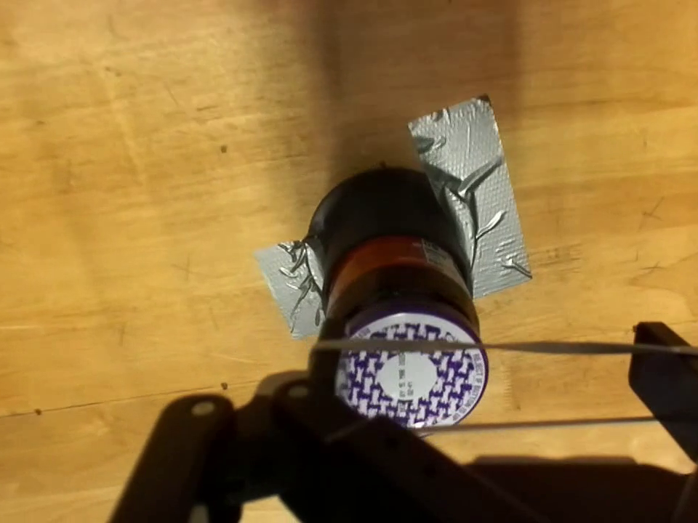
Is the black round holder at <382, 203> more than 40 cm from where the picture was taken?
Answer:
No.
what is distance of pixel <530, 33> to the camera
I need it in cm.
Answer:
28.4 cm.
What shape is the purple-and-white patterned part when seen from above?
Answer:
It is round.
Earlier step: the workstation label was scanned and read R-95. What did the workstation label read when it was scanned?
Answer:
The workstation label read R-95.
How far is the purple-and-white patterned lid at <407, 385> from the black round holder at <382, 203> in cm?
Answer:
10.9 cm.
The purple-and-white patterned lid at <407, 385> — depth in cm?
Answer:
21.8 cm.
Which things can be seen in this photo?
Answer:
Lidded jar, silver tape, black gripper, wooden surface
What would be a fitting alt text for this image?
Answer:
Gripper above a jar on a wooden surface
